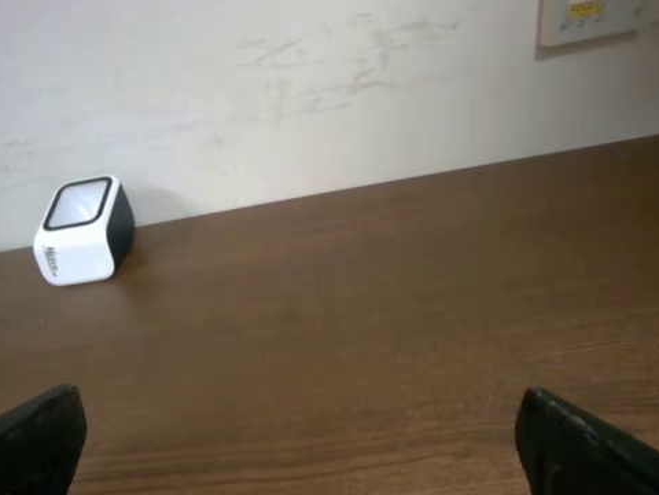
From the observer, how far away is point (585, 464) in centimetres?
7.6

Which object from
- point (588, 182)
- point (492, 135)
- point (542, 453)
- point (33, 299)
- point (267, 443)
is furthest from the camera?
point (492, 135)

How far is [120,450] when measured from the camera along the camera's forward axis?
29.6cm

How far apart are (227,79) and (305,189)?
178 mm

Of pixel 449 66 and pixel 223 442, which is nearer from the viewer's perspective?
pixel 223 442

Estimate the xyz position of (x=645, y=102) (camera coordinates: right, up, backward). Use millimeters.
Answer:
(413, 190, -609)

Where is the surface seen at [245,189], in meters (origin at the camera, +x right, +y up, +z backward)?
(-0.119, 0.082, -0.618)

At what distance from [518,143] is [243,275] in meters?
0.415

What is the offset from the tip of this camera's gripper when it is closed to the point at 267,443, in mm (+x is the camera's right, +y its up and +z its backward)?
(-34, -93, -193)

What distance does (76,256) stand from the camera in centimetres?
49.2

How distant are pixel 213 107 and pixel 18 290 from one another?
0.329 metres

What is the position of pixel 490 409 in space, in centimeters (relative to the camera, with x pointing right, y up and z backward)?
(10.2, -10.3, -29.1)

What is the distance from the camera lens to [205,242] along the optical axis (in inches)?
21.71

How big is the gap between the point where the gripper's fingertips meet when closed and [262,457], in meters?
0.213

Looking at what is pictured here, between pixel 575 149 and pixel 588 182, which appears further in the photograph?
pixel 575 149

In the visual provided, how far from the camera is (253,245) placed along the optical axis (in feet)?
1.734

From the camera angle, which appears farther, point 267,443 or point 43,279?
point 43,279

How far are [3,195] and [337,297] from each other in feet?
1.664

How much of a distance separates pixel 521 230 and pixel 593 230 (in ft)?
0.212

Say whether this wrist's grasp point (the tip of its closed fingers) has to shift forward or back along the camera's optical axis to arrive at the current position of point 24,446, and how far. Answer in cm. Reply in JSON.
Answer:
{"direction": "back", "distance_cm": 2.3}

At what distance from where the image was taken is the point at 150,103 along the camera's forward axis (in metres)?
0.547

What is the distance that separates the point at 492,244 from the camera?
458mm

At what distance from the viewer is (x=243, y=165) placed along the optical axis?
1.968ft

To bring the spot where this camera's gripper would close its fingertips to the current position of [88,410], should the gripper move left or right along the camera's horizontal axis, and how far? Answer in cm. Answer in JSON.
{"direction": "left", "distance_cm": 18.1}

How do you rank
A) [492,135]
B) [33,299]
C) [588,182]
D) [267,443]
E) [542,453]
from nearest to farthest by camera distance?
1. [542,453]
2. [267,443]
3. [33,299]
4. [588,182]
5. [492,135]

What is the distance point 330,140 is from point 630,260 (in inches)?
14.10

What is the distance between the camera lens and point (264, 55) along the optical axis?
53.2cm
